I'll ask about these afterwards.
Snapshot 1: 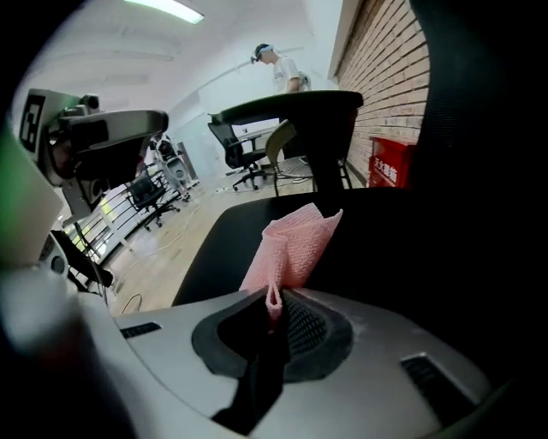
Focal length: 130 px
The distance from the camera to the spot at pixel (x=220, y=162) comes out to 2.94 m.
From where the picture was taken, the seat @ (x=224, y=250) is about 0.19 m away.
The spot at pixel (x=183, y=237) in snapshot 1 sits 1.17 m from the camera.
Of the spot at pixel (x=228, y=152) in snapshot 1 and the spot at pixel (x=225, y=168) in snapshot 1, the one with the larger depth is the spot at pixel (x=225, y=168) in snapshot 1.
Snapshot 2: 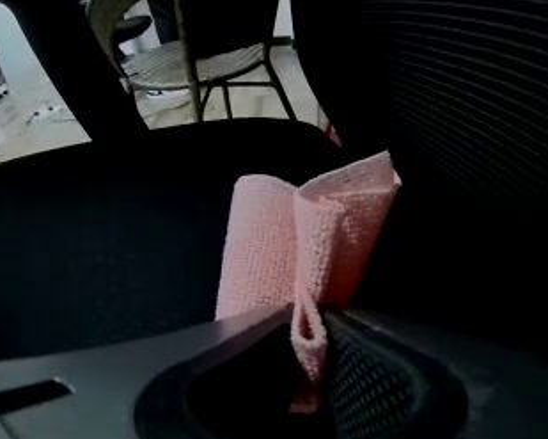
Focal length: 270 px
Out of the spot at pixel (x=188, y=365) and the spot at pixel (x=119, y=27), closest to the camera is the spot at pixel (x=188, y=365).
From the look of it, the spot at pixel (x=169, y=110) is 1.39 m from the camera.
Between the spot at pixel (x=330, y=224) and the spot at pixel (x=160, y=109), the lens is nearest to the spot at pixel (x=330, y=224).
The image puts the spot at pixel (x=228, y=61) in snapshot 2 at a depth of 0.65 m.
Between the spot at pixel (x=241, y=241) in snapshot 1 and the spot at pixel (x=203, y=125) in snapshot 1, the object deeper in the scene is the spot at pixel (x=203, y=125) in snapshot 1.
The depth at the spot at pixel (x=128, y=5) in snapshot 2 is 0.39 m.
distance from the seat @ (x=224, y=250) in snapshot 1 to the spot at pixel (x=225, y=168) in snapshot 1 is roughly 3.36 m
